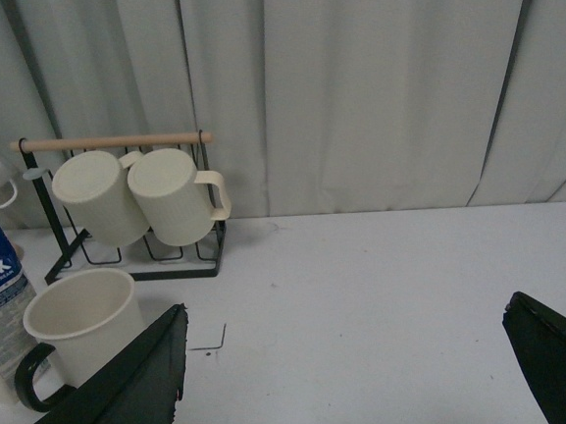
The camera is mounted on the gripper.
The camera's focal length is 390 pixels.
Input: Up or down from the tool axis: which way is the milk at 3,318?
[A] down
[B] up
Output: [A] down
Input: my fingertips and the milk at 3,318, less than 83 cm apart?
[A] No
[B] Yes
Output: [B] Yes
